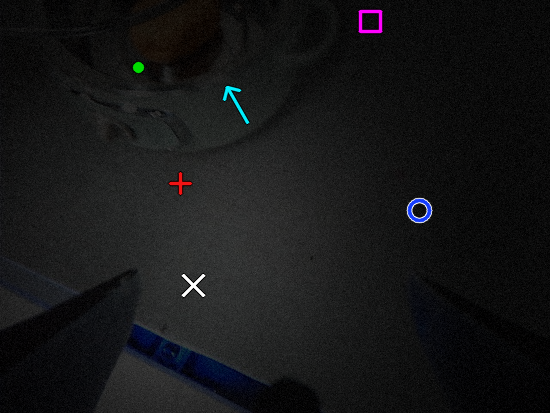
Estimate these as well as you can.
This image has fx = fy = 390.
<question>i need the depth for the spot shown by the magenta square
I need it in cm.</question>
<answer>About 47.2 cm from the camera.</answer>
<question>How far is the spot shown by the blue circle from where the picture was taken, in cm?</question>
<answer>Its depth is about 42.0 cm.</answer>
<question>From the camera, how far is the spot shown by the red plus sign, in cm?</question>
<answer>Looks like 42.4 cm.</answer>
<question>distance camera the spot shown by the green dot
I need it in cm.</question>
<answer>Roughly 40.8 cm.</answer>
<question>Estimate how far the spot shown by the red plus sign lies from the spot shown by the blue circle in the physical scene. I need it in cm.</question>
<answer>Roughly 26.1 cm in a straight line.</answer>
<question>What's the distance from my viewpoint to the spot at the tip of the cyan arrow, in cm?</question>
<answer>Somewhere near 31.3 cm.</answer>
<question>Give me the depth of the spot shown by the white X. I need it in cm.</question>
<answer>39.9 cm.</answer>
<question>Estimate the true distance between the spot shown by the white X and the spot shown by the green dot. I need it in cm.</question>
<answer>It comes to 23.5 cm.</answer>
